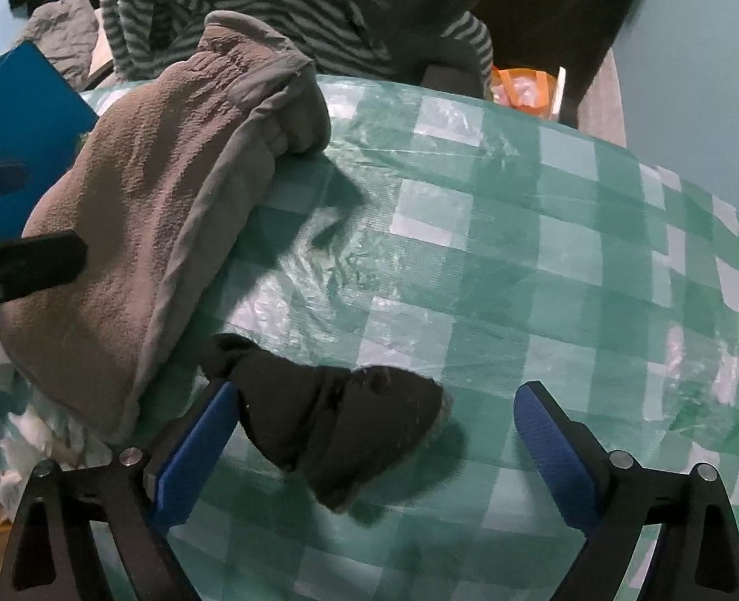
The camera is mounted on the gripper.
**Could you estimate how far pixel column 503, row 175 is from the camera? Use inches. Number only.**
6.3

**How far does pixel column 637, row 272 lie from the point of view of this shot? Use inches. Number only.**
5.6

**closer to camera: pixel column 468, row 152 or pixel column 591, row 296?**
pixel column 591, row 296

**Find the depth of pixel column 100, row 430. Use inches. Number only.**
5.0

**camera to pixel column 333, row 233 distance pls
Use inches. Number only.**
6.3

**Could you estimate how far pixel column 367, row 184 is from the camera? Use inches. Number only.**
6.4

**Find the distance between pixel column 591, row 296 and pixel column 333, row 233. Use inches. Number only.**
4.9

